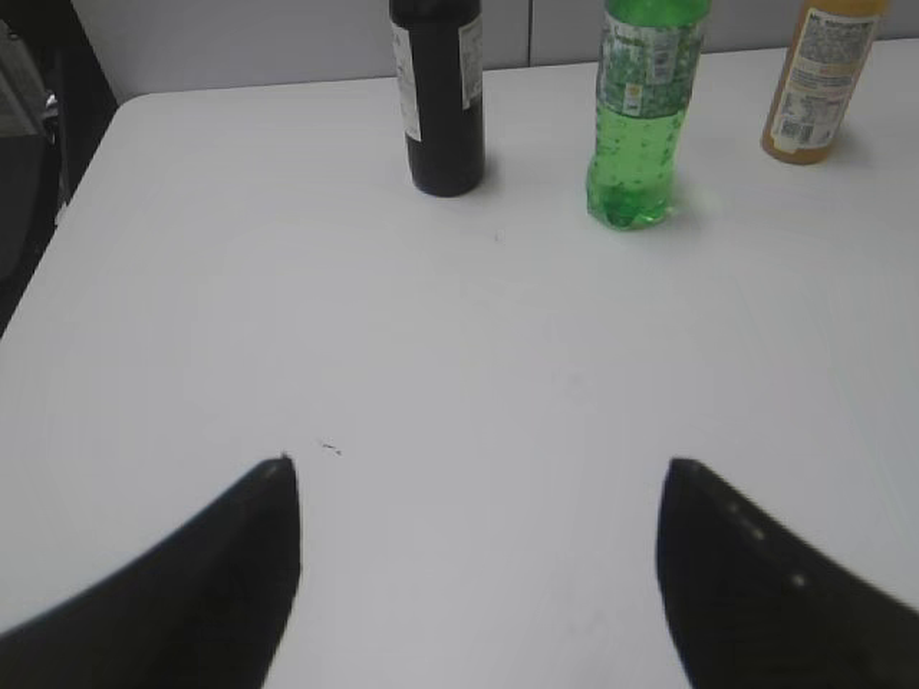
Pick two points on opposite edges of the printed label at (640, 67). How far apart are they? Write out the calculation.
True size ≈ 5.3 cm
Edges: (600, 64), (693, 72)
Size in pixels = √((693 - 600)² + (72 - 64)²) = 93 px
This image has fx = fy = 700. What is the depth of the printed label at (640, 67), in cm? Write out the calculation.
Depth = focal length × true size / size in pixels = 700 × 5.3 / 93 = 39.9 cm
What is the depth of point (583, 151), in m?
0.56
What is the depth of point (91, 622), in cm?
7.1
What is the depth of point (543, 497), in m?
0.35
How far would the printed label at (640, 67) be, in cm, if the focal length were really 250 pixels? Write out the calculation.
Depth = focal length × true size / size in pixels = 250 × 5.3 / 93 = 14.2 cm
